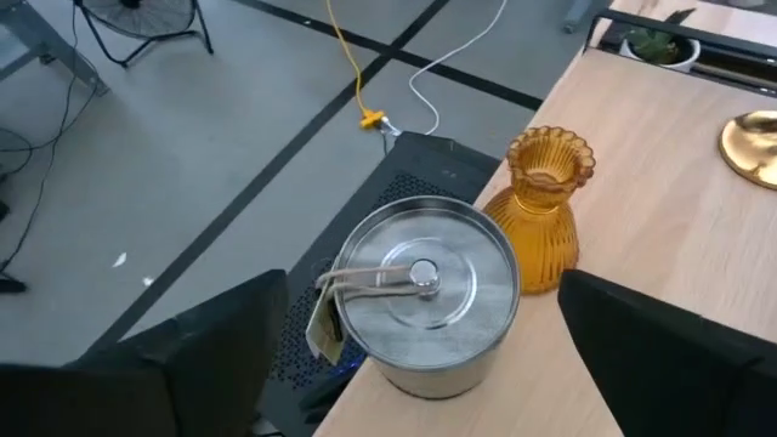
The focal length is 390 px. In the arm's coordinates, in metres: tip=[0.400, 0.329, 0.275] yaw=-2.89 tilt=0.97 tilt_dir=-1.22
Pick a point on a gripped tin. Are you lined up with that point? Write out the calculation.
Gripped tin: at (430, 334)
Spot straight below the gripper: (437, 346)
Offset right in the picture ≈ -0.002 m
Offset up in the picture ≈ 0.005 m
Picture right, in the arm's axes = (cos(yaw), sin(yaw)) = (cos(-2.89), sin(-2.89)) = (-0.969, -0.249)
Picture up, in the arm's axes = (-sin(yaw), cos(yaw)) = (0.249, -0.969)
Move = offset right * picture right + offset up * picture up = -0.002 * (-0.969, -0.249) + 0.005 * (0.249, -0.969) = (0.003, -0.004) m
Target = tip + move = (0.400, 0.329) + (0.003, -0.004) = (0.403, 0.325) m
Length of the move = sqrt(0.003^2 + (-0.004)^2) = 0.005 m
Lined up (within 0.02 m)? 0.005 < 0.02, so yes
